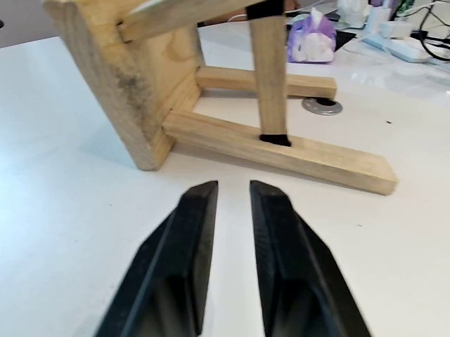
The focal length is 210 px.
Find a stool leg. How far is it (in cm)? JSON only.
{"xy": [274, 78], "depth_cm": 17.3}
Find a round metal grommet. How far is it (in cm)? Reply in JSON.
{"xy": [319, 105], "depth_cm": 32.3}
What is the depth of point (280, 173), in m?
0.22
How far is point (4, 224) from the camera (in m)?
0.18
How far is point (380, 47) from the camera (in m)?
0.57
